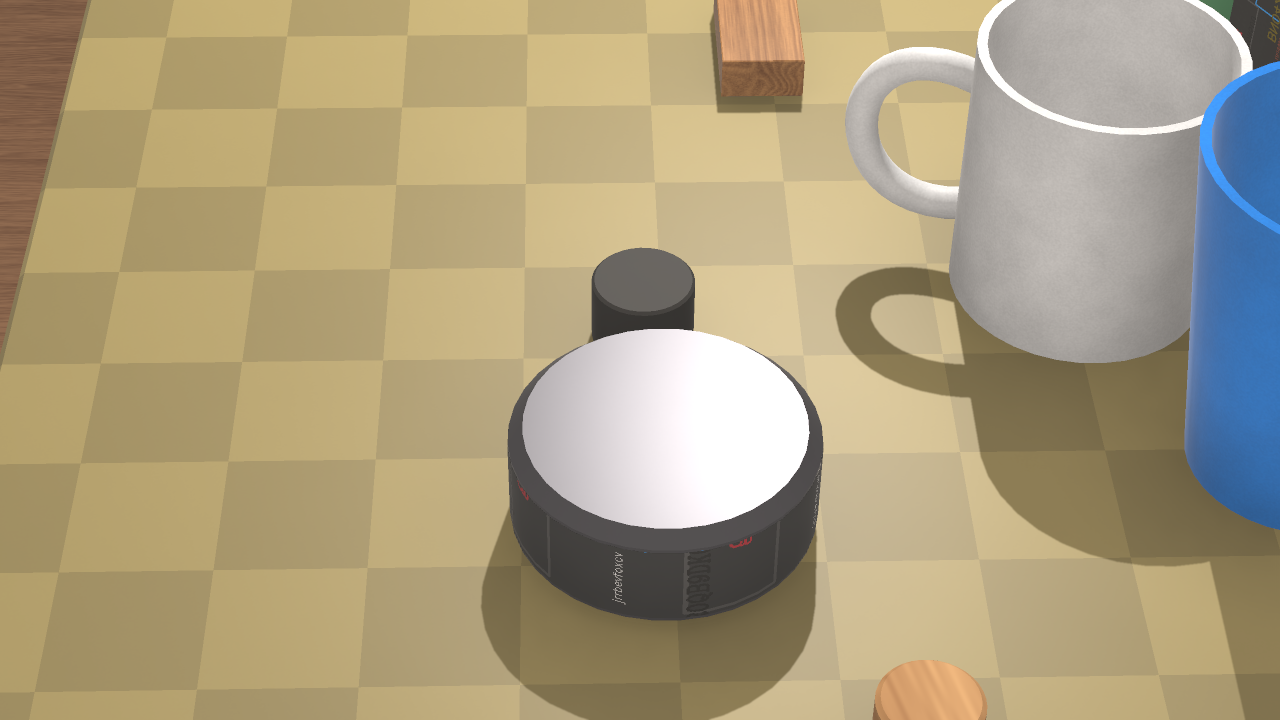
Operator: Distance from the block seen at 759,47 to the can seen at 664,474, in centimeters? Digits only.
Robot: 22.5
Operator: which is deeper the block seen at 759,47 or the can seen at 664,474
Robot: block
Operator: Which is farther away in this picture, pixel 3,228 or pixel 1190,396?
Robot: pixel 3,228
